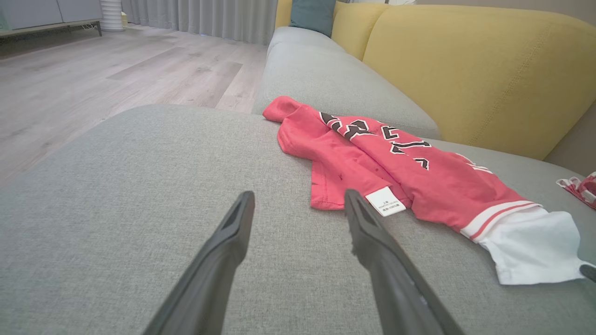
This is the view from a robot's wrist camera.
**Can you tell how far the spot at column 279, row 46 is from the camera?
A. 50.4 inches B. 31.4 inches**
A

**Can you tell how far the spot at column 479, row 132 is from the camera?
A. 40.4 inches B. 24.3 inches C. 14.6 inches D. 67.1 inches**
B

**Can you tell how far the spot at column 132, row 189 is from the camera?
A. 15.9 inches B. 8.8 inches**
B

